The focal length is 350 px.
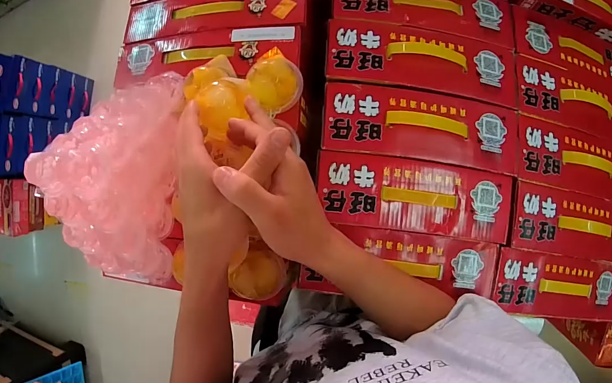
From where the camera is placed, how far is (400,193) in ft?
1.41

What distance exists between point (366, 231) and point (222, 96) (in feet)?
0.79

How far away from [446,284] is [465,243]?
0.06 m

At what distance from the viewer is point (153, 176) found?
0.37 m

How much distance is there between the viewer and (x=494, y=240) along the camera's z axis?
41.3 centimetres

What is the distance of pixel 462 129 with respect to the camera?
420mm

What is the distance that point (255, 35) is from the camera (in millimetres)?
402

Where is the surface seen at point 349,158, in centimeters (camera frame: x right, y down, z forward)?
(5.6, -4.3, 43.8)

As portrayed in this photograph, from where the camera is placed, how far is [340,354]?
320mm

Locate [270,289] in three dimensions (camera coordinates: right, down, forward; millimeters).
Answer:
(-41, 113, 385)

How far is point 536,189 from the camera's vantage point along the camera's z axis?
1.321ft

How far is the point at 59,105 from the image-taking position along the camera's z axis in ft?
4.58

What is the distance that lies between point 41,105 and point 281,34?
5.035 feet

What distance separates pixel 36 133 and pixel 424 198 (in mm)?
1678

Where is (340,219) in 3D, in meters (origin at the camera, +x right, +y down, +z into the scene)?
(0.045, 0.035, 0.438)

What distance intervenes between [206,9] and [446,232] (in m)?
0.43

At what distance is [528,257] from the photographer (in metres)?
0.41

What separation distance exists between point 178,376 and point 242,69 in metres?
0.37
